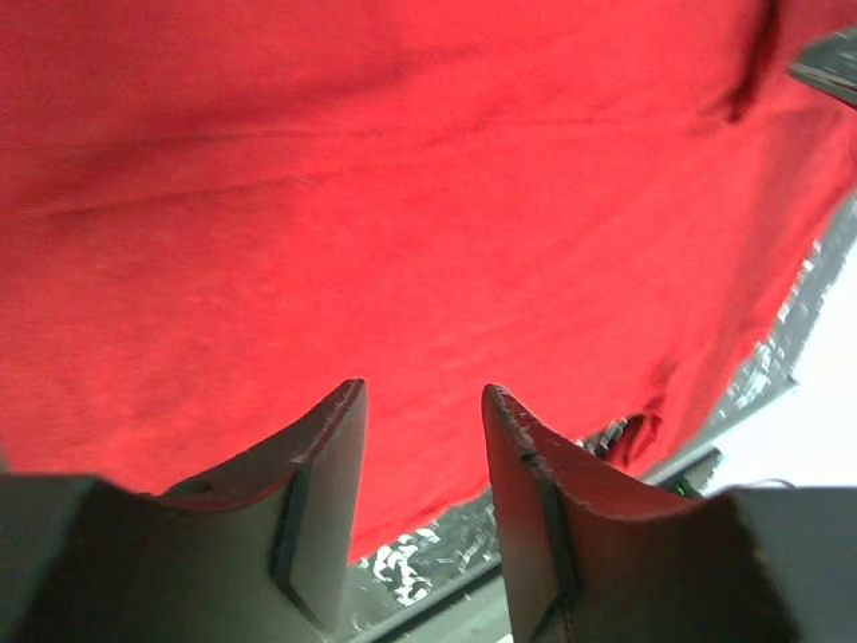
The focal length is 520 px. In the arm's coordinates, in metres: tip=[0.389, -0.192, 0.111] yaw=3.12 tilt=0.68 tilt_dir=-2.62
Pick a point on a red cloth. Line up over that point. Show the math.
Red cloth: pixel (564, 201)
Where the gripper would land: (296, 276)
Error right in the picture ≈ 0.153 m
Error up in the picture ≈ 0.006 m
Picture right, in the arm's axes = (cos(yaw), sin(yaw)) = (cos(3.12), sin(3.12)) = (-1.000, 0.022)
Picture up, in the arm's axes = (-sin(yaw), cos(yaw)) = (-0.022, -1.000)
Move = error right · picture right + error up · picture up = 0.153 · (-1.000, 0.022) + 0.006 · (-0.022, -1.000) = (-0.153, -0.003) m
Goal = tip + move = (0.389, -0.192) + (-0.153, -0.003) = (0.236, -0.195) m
Length of the move = √((-0.153)² + (-0.003)²) = 0.153 m
Lined up already (within 0.02 m)? 0.153 ≥ 0.02, so no
